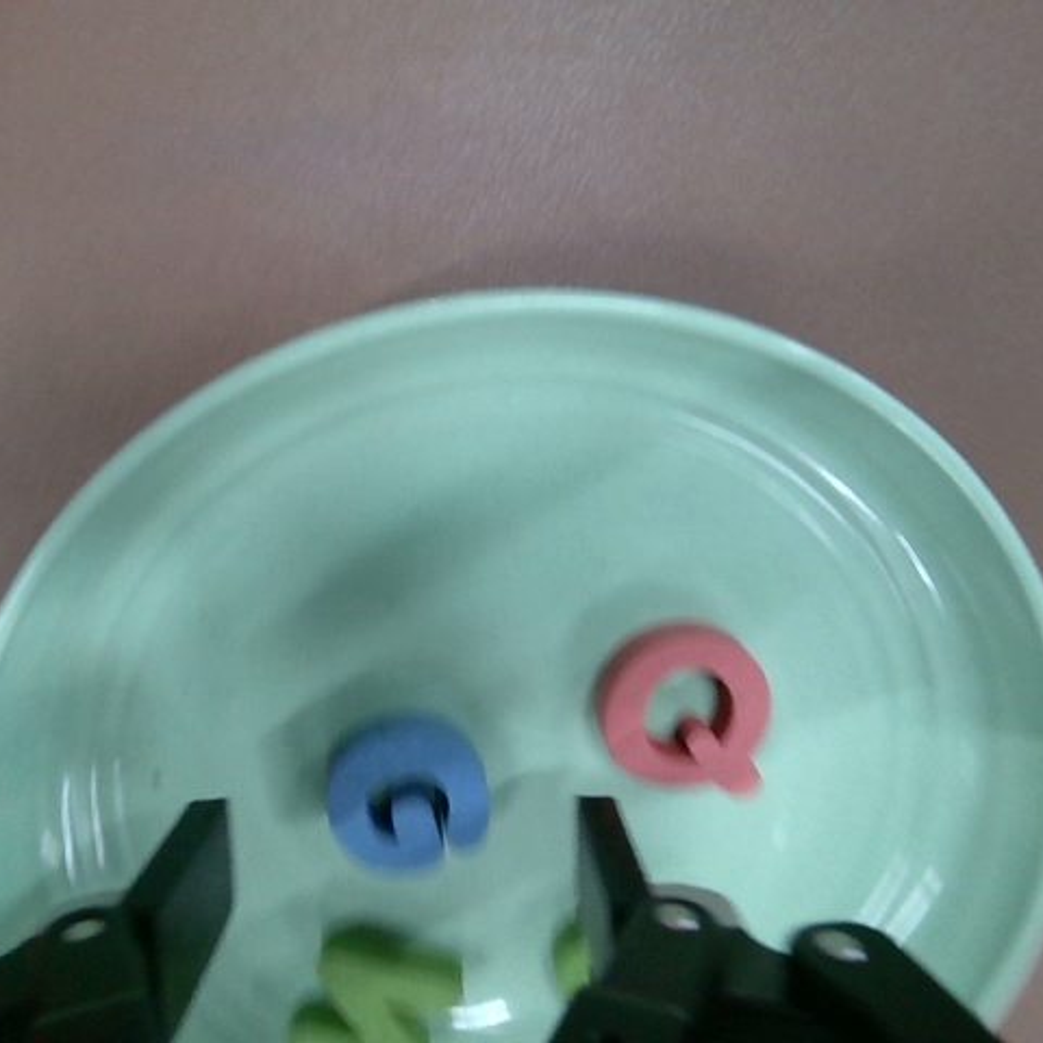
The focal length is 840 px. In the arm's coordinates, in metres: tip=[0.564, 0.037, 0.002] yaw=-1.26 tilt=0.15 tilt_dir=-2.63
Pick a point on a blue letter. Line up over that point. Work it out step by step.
Blue letter: at (407, 794)
Spot straight below the gripper: (401, 831)
Gap right in the picture ≈ 0.001 m
Gap up in the picture ≈ 0.008 m
Picture right, in the arm's axes = (cos(yaw), sin(yaw)) = (cos(-1.26), sin(-1.26)) = (0.306, -0.952)
Picture up, in the arm's axes = (-sin(yaw), cos(yaw)) = (0.952, 0.306)
Move = gap right * picture right + gap up * picture up = 0.001 * (0.306, -0.952) + 0.008 * (0.952, 0.306) = (0.008, 0.001) m
New position = tip + move = (0.564, 0.037) + (0.008, 0.001) = (0.572, 0.038) m
Distance to move = sqrt(0.008^2 + 0.001^2) = 0.008 m
Lined up to begin with (within 0.02 m)? 0.008 < 0.02, so yes
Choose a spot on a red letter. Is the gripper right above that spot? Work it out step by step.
Red letter: at (685, 709)
Spot straight below the gripper: (401, 831)
Gap right in the picture ≈ 0.057 m
Gap up in the picture ≈ 0.021 m
Picture right, in the arm's axes = (cos(yaw), sin(yaw)) = (cos(-1.26), sin(-1.26)) = (0.306, -0.952)
Picture up, in the arm's axes = (-sin(yaw), cos(yaw)) = (0.952, 0.306)
Move = gap right * picture right + gap up * picture up = 0.057 * (0.306, -0.952) + 0.021 * (0.952, 0.306) = (0.037, -0.048) m
New position = tip + move = (0.564, 0.037) + (0.037, -0.048) = (0.601, -0.011) m
Distance to move = sqrt(0.037^2 + (-0.048)^2) = 0.061 m
Lined up (within 0.02 m)? 0.061 >= 0.02, so no
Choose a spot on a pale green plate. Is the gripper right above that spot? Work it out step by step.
Pale green plate: at (192, 544)
Spot straight below the gripper: (401, 831)
Gap right in the picture ≈ -0.035 m
Gap up in the picture ≈ 0.058 m
Picture right, in the arm's axes = (cos(yaw), sin(yaw)) = (cos(-1.26), sin(-1.26)) = (0.306, -0.952)
Picture up, in the arm's axes = (-sin(yaw), cos(yaw)) = (0.952, 0.306)
Move = gap right * picture right + gap up * picture up = -0.035 * (0.306, -0.952) + 0.058 * (0.952, 0.306) = (0.045, 0.051) m
New position = tip + move = (0.564, 0.037) + (0.045, 0.051) = (0.609, 0.088) m
Distance to move = sqrt(0.045^2 + 0.051^2) = 0.068 m
Lined up (within 0.02 m)? 0.068 >= 0.02, so no
